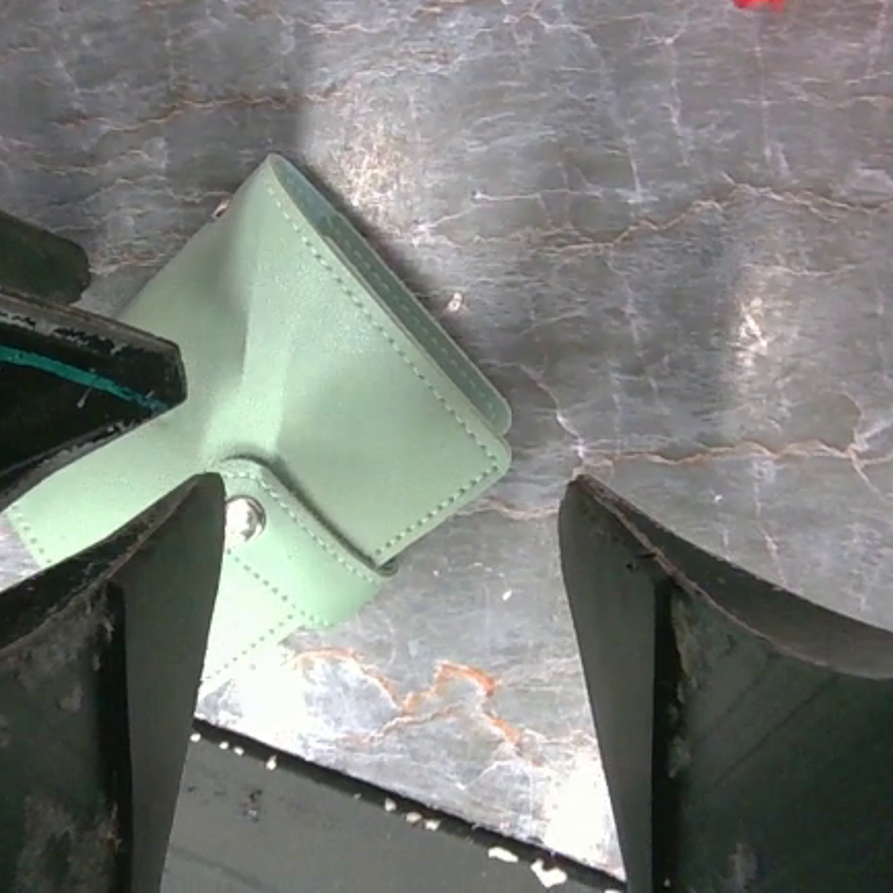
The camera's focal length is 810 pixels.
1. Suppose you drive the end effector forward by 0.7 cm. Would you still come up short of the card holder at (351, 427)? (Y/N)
Y
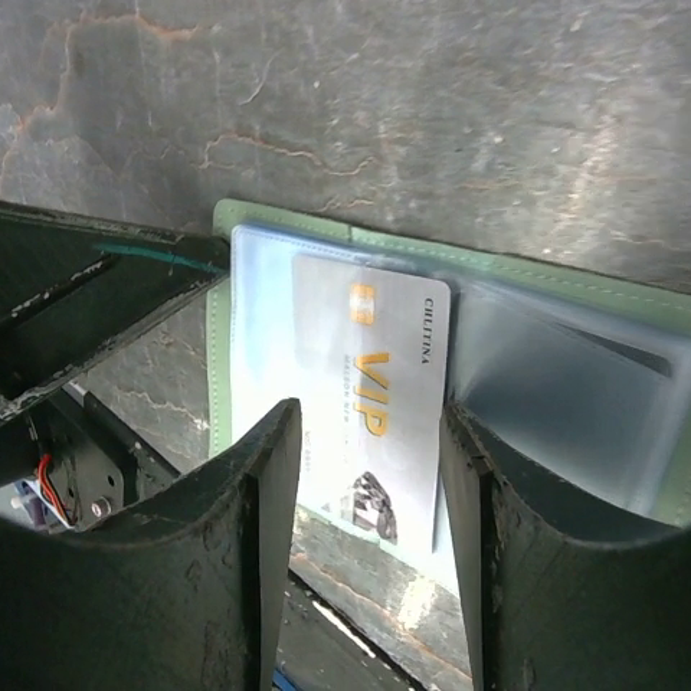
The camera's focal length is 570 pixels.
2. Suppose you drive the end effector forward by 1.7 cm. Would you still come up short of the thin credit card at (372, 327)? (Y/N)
Y
